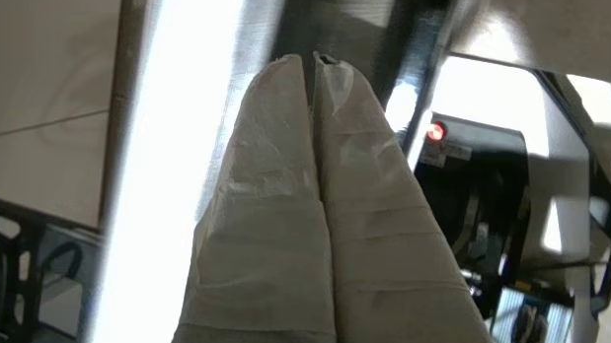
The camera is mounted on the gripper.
From the viewpoint of this photo, pixel (502,47) is 378 mm away.
The range from the camera to pixel (44,308) is 616 mm.
The distance from the camera to pixel (526,117) is 956 mm.
Of pixel (29,309) and pixel (572,330), the one farther from the camera is pixel (572,330).
The actual distance between pixel (585,187) and pixel (29,309) is close to 762 mm.
In camera coordinates, pixel (500,26) has a depth of 375 mm.
The depth at pixel (585,187) is 961 mm.
